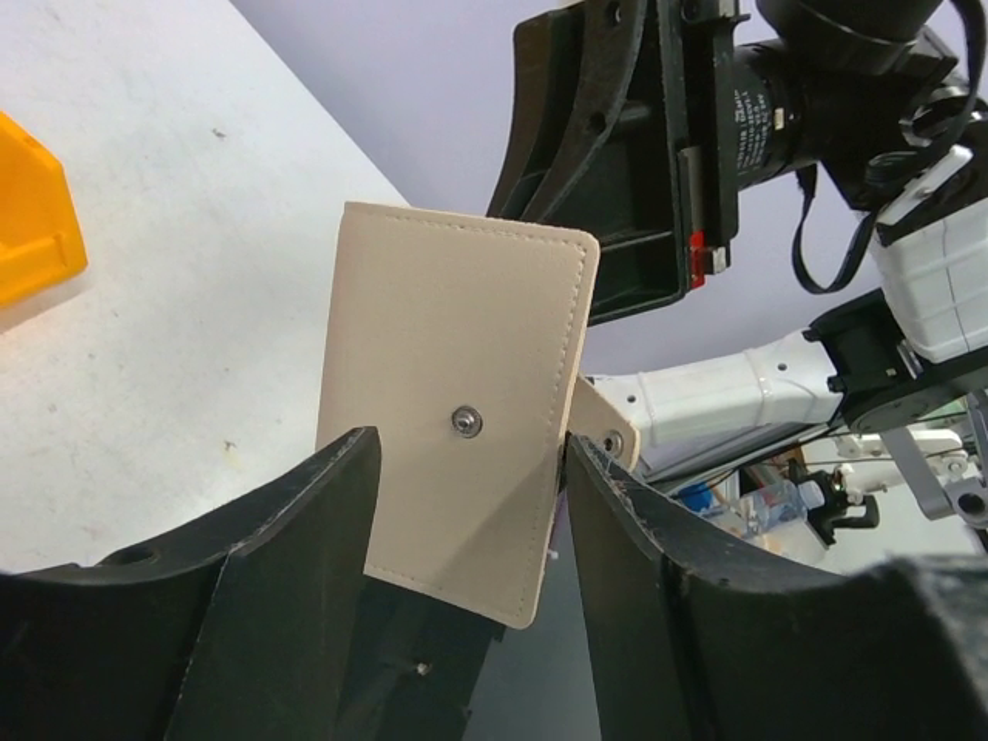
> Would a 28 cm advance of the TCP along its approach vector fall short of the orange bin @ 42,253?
Nope.
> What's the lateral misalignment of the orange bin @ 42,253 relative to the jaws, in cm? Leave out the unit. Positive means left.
25.7
